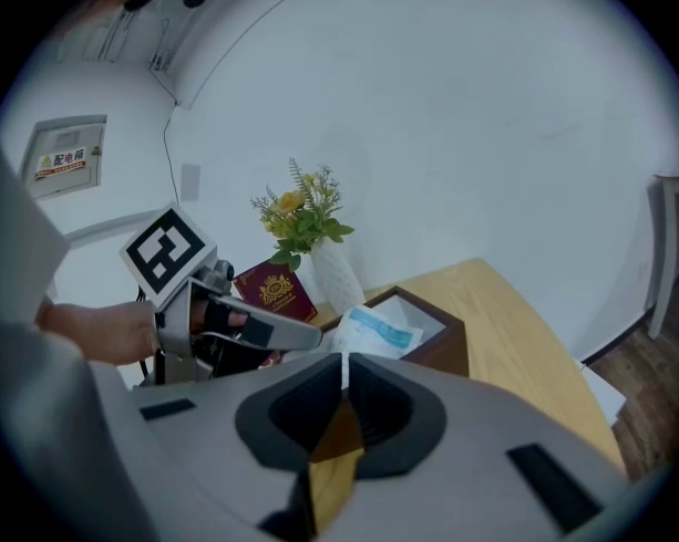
camera-to-spot at column 435, row 194 distance	0.355 m
larger camera distance the packet near column 372, row 330 or the spot at column 352, row 245	the spot at column 352, row 245
lens-to-spot at column 342, row 180 distance	0.430 m
camera-nearest of the spot at column 486, row 184 and the spot at column 277, row 144	the spot at column 486, row 184
the spot at column 256, row 133 depth value	0.471 m
depth at the spot at column 332, row 174	0.433 m
